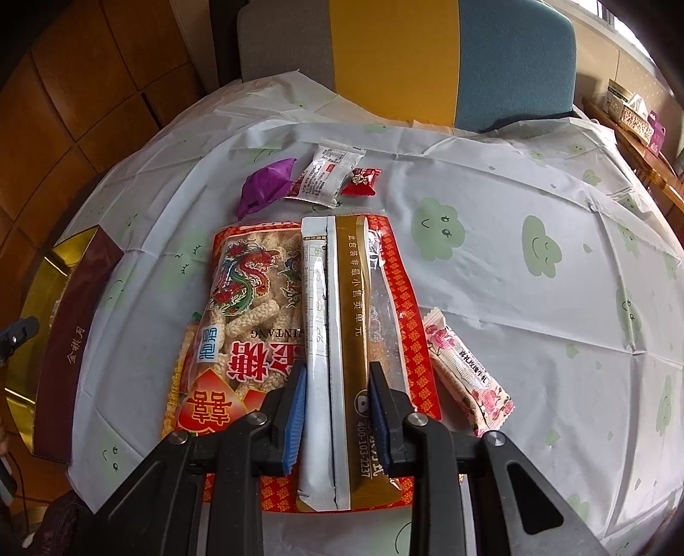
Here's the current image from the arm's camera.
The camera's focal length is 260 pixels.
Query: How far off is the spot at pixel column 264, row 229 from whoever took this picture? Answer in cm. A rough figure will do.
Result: 19 centimetres
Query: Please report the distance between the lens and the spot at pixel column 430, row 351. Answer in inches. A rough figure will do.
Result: 5 inches
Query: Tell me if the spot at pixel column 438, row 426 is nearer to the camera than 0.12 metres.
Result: Yes
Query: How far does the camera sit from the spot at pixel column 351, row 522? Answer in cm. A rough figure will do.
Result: 11 centimetres
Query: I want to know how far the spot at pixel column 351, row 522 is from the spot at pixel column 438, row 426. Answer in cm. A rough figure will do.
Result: 9 centimetres
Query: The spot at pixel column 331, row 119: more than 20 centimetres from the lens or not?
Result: Yes
